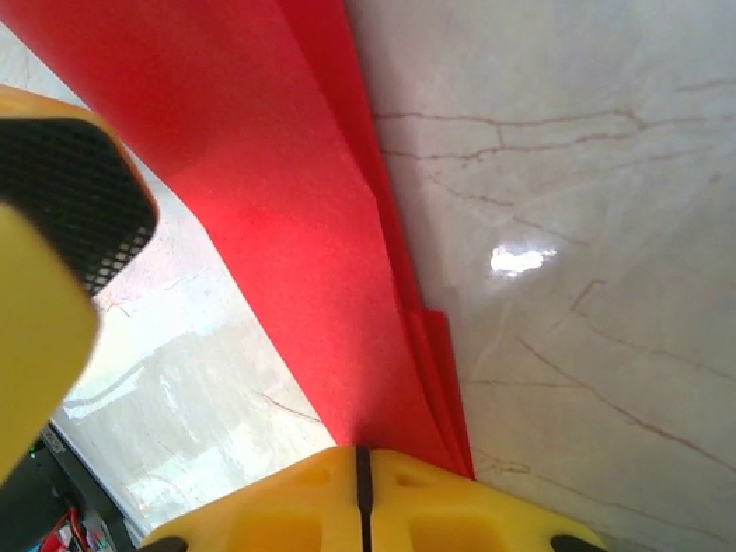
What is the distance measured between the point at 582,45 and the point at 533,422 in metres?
0.042

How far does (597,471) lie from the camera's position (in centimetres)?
6.2

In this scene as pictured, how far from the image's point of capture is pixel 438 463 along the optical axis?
3.13 inches

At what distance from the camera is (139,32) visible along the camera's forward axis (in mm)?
74

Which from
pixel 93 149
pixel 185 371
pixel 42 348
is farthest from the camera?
pixel 185 371

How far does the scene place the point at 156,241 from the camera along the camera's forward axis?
12.5cm

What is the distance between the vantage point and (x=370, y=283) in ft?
0.235

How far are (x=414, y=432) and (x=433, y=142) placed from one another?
4.2cm

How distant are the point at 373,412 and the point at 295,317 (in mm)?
19

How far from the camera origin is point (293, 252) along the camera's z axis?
80 mm

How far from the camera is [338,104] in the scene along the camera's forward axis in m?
0.063

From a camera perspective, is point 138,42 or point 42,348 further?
point 138,42

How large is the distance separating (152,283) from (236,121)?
77 mm

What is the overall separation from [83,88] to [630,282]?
0.088 metres

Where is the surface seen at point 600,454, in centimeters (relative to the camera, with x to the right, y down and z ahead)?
(2.5, 2.0, 6.0)

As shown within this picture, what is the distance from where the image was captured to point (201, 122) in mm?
78

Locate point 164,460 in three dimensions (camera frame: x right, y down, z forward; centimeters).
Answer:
(-7.3, 6.6, 19.7)

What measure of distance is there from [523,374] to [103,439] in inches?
10.33

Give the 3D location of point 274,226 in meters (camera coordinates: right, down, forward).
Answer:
(-0.014, -0.007, 0.080)

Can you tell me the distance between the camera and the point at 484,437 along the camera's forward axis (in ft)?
0.238

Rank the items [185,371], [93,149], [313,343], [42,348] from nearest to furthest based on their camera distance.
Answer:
[42,348]
[93,149]
[313,343]
[185,371]

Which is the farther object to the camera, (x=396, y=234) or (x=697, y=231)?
(x=396, y=234)

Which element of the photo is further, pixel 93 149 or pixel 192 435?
pixel 192 435
